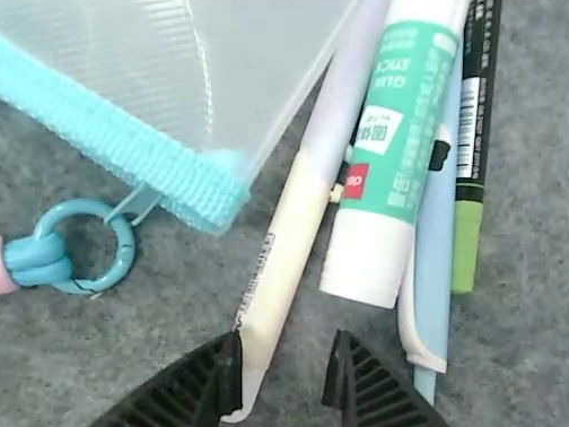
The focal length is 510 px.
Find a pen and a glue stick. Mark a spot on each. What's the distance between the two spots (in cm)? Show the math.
Pen: at (478, 97), depth ≈ 13.9 cm
Glue stick: at (373, 233), depth ≈ 12.3 cm
Difference in the image plane ≈ 4.9 cm
Depth difference = 13.9 − 12.3 = 1.6 cm
Straight-line distance = √(difference in the image plane² + depth difference²) = √(4.9² + 1.6²) = 5.2 cm
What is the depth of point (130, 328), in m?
0.131
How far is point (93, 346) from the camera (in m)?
0.129
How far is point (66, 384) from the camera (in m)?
0.127
